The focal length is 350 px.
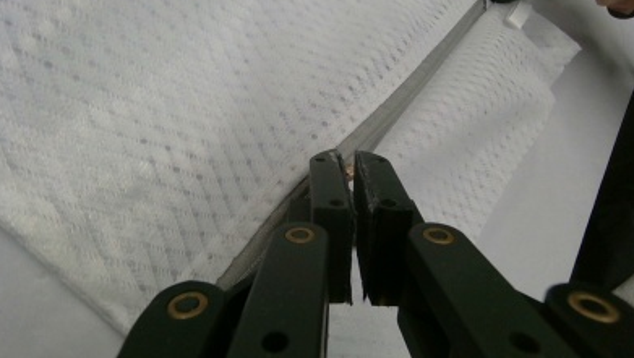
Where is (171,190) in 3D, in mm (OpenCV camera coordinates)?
(-48, 4, 114)

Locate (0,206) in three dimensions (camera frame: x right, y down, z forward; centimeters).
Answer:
(-8.6, 0.7, 9.3)

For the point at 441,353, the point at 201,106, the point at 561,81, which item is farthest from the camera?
the point at 561,81

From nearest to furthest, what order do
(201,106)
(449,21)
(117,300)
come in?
(117,300), (201,106), (449,21)

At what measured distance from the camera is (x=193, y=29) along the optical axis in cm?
12.9

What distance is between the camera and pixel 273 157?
12.3 centimetres

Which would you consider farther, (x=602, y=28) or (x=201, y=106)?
(x=602, y=28)

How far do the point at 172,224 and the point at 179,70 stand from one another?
55mm

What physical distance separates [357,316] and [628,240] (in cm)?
31.6

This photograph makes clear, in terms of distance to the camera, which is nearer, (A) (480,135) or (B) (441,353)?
(B) (441,353)

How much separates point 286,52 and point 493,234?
0.483ft

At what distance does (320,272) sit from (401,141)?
3.92 inches

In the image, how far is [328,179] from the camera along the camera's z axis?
0.090 meters

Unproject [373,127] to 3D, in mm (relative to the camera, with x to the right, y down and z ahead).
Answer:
(23, -21, 145)

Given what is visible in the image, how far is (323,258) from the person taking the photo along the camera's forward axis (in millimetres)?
64

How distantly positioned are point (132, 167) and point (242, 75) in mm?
53

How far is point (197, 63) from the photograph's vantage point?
127 millimetres

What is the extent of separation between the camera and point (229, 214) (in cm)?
10.9

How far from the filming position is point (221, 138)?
12.5cm

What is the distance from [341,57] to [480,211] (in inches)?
3.77

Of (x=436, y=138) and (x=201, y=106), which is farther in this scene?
(x=436, y=138)

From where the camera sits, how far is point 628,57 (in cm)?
32.6

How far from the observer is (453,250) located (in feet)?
0.216
